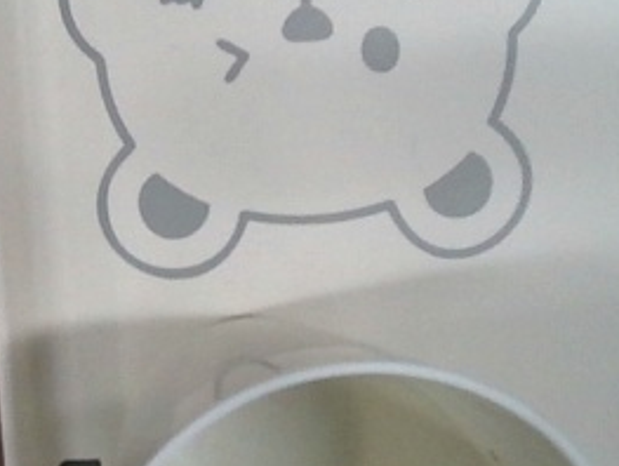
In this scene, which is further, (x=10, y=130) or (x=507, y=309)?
(x=507, y=309)

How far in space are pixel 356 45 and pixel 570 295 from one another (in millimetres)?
73

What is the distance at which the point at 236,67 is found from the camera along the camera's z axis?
0.195 metres

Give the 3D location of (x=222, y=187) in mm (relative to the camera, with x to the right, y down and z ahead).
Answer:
(-19, -10, 197)

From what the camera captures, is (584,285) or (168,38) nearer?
(168,38)

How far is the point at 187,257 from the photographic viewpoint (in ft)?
0.645

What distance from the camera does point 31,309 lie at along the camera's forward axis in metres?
0.190

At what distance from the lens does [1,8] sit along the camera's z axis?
0.182 meters

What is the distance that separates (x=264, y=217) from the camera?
199 millimetres

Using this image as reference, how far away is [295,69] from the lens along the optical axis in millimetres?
197

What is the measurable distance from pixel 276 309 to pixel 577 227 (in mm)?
69

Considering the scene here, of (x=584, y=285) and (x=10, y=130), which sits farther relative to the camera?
(x=584, y=285)

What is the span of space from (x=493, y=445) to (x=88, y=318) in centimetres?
8.6

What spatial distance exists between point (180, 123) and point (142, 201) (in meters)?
0.019

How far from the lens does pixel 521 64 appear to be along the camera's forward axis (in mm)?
206

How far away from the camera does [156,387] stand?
19.7 centimetres

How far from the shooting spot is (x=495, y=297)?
8.27 inches

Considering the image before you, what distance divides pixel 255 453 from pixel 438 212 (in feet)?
0.218

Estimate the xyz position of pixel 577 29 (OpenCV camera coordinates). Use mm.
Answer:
(57, -44, 207)

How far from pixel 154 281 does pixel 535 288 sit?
8.4cm

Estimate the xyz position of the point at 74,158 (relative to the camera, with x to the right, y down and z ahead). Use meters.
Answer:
(-0.050, -0.016, 0.190)
